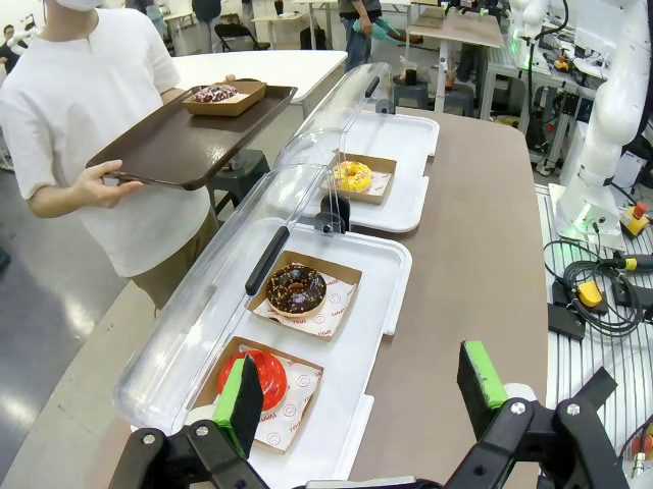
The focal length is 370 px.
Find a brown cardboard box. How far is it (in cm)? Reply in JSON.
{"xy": [350, 275], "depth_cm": 59.0}
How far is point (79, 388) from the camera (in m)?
1.364
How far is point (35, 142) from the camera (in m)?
0.478
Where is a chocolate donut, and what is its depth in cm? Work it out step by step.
Pixel: (298, 287)
Edge pixels: (270, 303), (322, 277)
Size in the image = sqrt((322 - 270)**2 + (303 - 277)**2) = 58 px
Real size ~ 9.0 cm
Distance = focal length * real size / size in the image = 370 * 9.0 / 58 = 57.4 cm
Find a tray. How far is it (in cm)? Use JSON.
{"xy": [176, 148], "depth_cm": 61.0}
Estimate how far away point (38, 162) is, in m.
0.496
